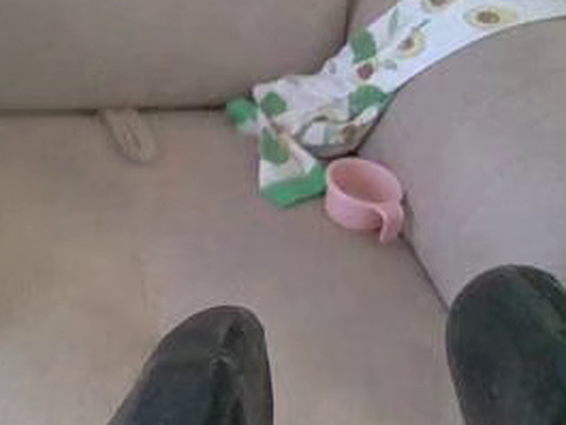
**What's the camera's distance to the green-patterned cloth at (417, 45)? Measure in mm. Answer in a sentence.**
The green-patterned cloth at (417, 45) has a depth from the camera of 878 mm.

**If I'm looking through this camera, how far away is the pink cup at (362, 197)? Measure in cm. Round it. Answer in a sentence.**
The pink cup at (362, 197) appears at a camera distance of 83 cm.

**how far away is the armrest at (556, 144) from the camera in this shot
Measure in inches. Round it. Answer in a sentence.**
Relative to the camera, the armrest at (556, 144) sits at a depth of 29 in.

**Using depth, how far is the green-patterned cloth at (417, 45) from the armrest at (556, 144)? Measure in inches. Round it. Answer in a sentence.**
A string stretched from the green-patterned cloth at (417, 45) to the armrest at (556, 144) would measure 8 in.

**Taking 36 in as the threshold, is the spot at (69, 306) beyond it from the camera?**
no

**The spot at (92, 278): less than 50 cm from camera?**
no

